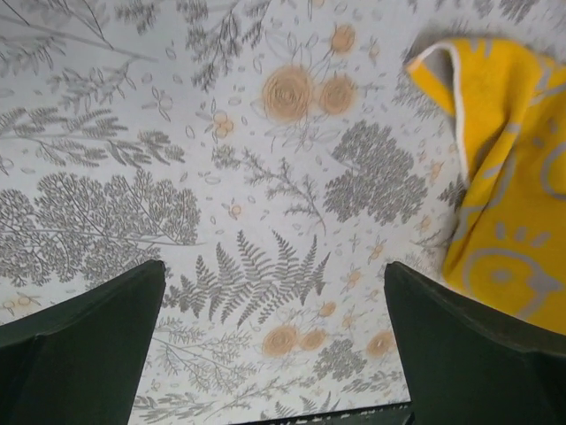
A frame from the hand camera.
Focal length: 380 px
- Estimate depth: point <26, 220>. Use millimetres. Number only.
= 232
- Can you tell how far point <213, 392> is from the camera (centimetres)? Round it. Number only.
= 37
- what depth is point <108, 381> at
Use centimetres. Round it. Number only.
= 10
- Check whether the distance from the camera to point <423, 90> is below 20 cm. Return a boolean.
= false
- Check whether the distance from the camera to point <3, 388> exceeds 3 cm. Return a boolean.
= true
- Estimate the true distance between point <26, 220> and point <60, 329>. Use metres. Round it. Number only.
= 0.19
